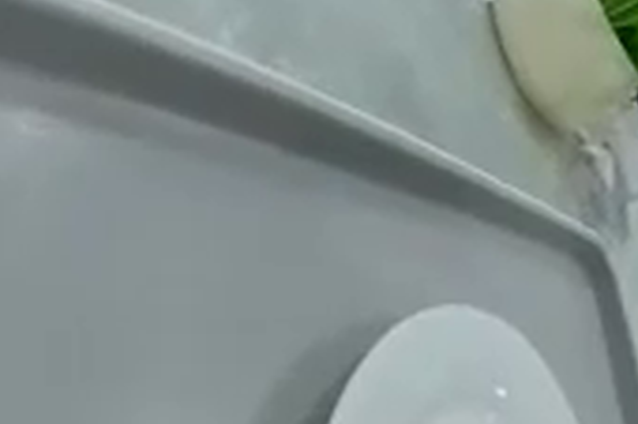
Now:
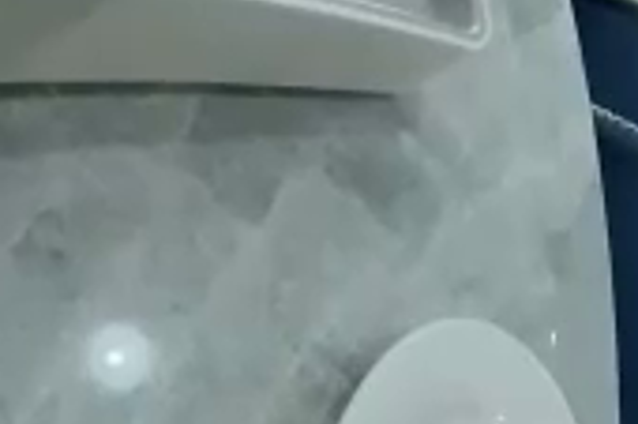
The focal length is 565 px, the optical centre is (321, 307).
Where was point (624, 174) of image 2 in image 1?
out of view
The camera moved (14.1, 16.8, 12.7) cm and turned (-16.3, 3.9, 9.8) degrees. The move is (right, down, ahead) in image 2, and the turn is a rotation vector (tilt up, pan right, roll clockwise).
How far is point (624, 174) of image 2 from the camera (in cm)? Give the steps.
Same point in image 1: out of view, so can't triangulate
Depth by eye ≈ 39.6 cm
